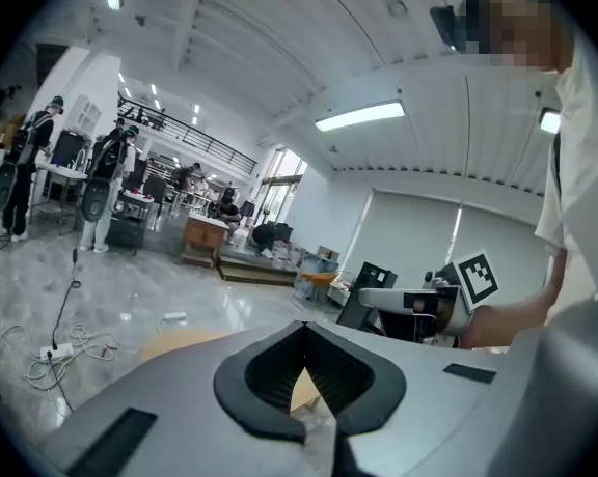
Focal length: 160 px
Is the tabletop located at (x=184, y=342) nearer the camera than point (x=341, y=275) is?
Yes.

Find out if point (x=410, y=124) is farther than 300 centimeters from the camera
No.

